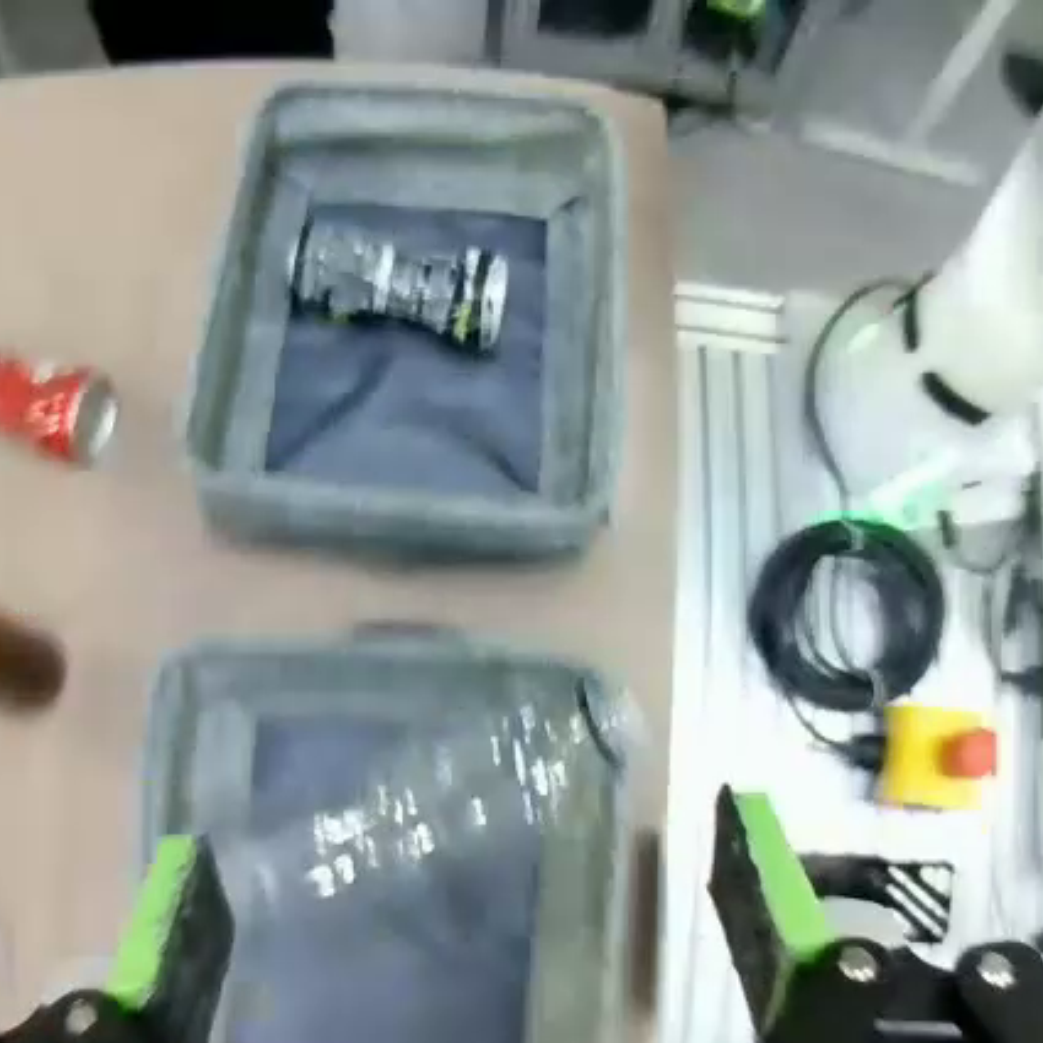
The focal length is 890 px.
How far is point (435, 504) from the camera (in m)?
0.43
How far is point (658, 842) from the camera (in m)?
0.48
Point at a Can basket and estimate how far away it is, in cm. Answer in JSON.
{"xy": [386, 509], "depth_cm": 42.7}
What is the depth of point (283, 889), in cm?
46.3
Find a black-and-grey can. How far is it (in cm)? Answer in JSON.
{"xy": [396, 276], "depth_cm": 50.5}
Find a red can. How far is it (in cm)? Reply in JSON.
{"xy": [18, 401], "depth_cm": 48.6}
